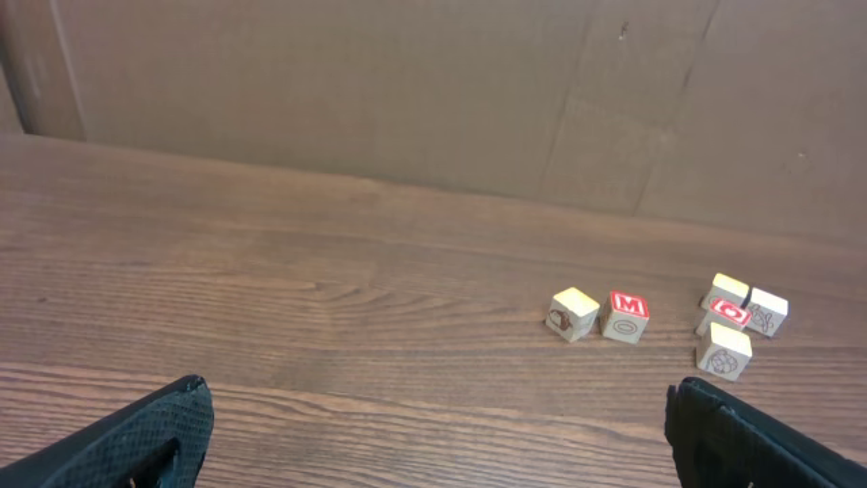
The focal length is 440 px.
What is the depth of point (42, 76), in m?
0.59
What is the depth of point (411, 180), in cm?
63.1
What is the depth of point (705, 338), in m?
0.37
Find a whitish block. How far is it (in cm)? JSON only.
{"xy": [573, 311], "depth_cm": 36.2}
